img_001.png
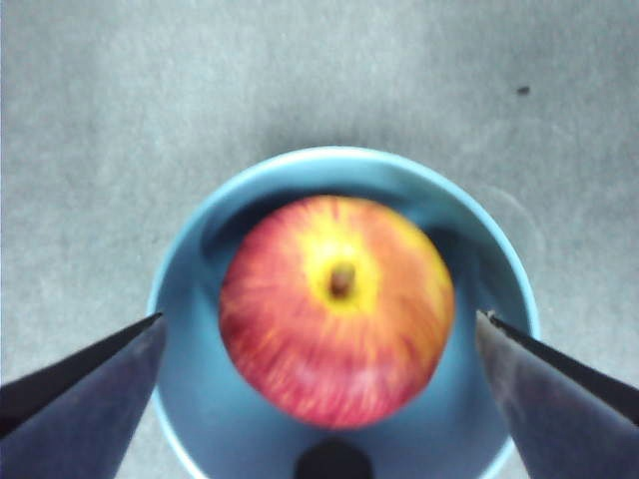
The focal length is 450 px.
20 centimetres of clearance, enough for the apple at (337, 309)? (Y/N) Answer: Y.
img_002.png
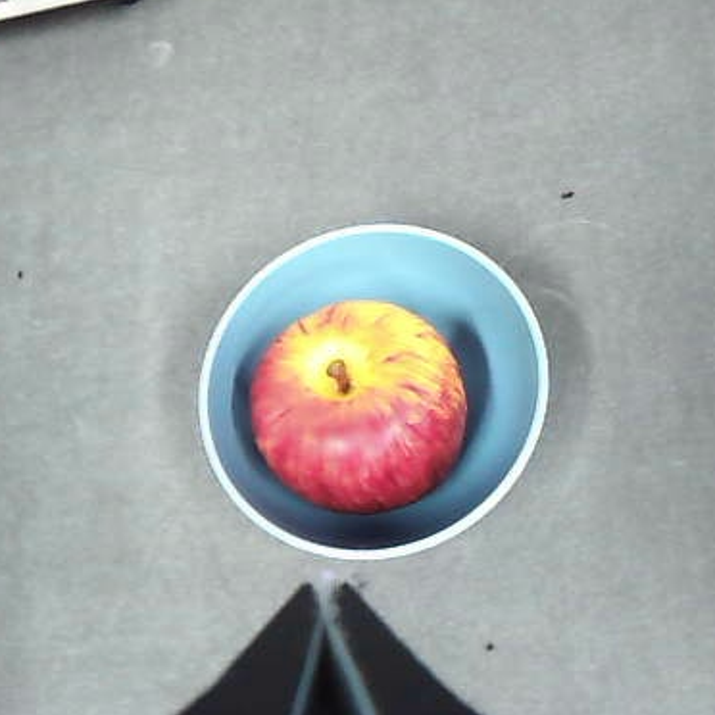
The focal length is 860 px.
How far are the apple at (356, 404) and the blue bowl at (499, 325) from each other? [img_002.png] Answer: About 6.5 centimetres.
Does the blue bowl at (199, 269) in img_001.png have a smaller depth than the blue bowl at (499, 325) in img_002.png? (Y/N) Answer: Y.
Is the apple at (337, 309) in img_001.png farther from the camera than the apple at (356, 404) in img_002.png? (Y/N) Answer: N.
